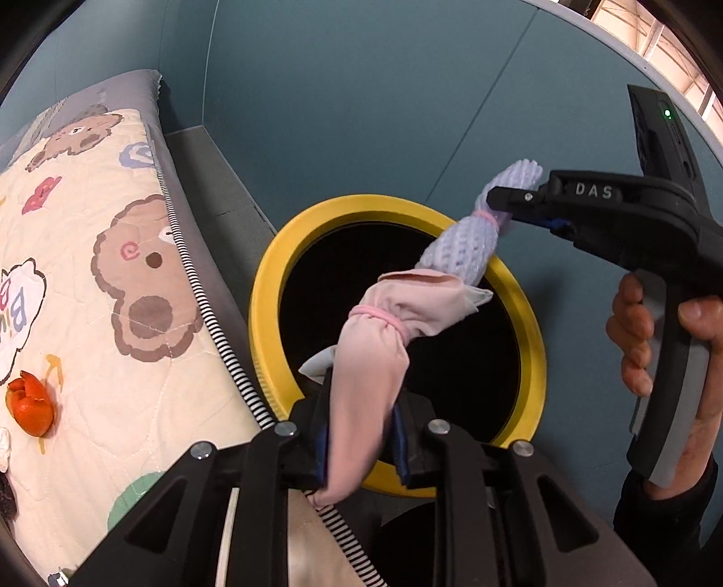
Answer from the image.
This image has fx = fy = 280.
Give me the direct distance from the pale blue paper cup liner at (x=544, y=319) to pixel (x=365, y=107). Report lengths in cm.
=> I'd need a view that shows the pale blue paper cup liner, and this one doesn't.
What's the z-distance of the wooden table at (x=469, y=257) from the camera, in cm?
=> I don't see a wooden table.
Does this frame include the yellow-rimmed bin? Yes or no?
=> Yes
